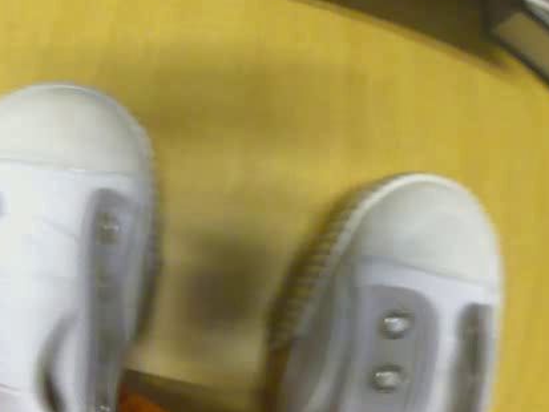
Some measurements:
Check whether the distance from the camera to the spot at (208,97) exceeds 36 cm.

No.

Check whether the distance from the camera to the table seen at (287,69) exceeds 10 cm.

Yes.

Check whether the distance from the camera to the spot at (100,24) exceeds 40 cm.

No.

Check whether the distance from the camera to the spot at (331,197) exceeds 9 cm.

Yes.

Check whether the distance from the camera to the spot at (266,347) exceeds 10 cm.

Yes.

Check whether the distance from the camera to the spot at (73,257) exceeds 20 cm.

No.

